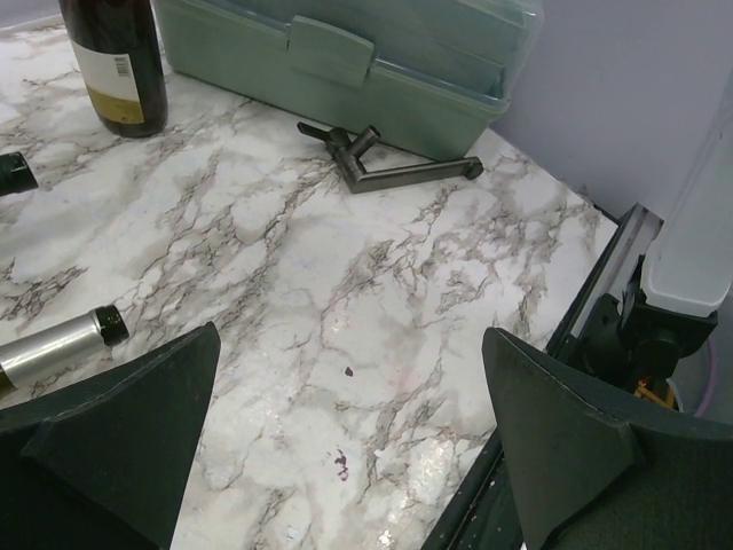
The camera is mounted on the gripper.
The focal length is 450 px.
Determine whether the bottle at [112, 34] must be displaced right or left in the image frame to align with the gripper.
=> Right.
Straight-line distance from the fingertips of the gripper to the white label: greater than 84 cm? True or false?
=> False.
